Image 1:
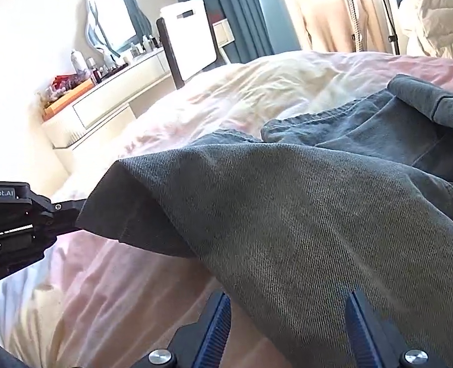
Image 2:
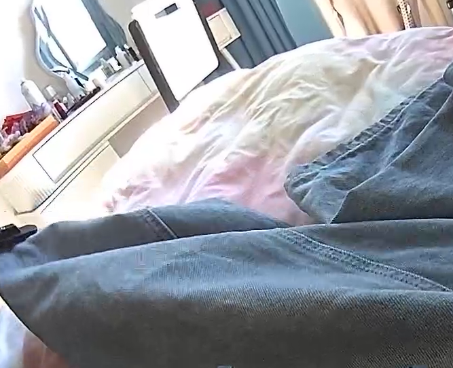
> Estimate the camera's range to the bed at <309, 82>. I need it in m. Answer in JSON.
{"result_m": 0.496}
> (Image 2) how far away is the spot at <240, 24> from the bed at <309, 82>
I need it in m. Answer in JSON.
{"result_m": 1.457}
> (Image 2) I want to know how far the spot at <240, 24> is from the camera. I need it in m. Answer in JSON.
{"result_m": 1.819}
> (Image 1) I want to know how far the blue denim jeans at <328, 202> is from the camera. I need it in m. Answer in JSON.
{"result_m": 0.164}
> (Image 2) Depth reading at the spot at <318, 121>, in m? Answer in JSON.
{"result_m": 0.433}
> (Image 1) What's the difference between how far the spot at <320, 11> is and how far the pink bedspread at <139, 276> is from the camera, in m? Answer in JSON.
{"result_m": 0.839}
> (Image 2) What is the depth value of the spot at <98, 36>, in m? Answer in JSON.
{"result_m": 1.704}
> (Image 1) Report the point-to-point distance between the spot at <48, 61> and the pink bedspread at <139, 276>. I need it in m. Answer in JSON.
{"result_m": 1.522}
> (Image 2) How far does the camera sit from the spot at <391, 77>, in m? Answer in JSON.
{"result_m": 0.429}
